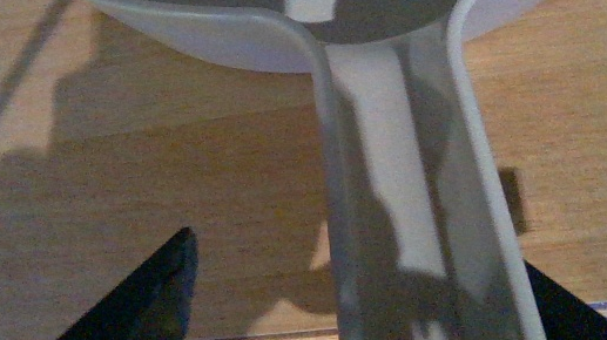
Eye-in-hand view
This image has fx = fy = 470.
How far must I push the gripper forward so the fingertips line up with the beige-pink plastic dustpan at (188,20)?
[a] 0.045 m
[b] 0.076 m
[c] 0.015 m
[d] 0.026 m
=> d
